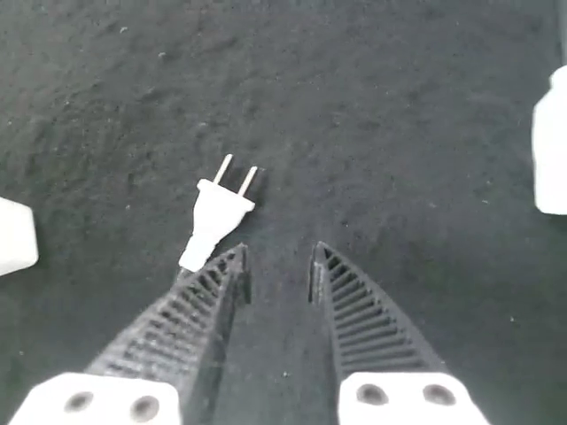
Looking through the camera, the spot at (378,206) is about 17.4 centimeters away.
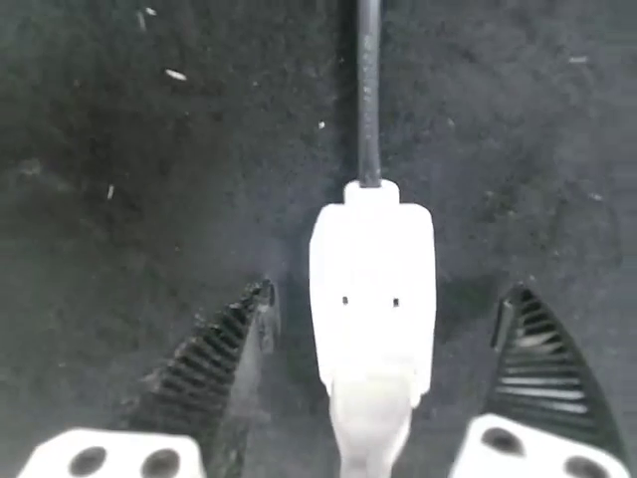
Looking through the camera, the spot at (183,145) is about 11.3 centimeters away.
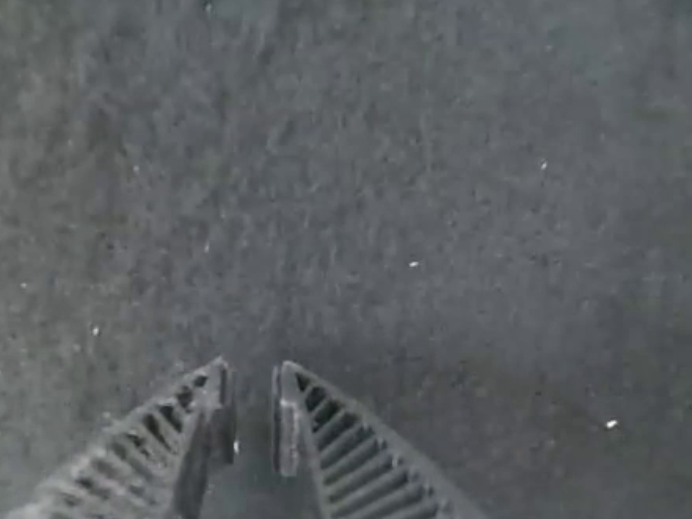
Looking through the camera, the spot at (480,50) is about 14.7 centimeters away.
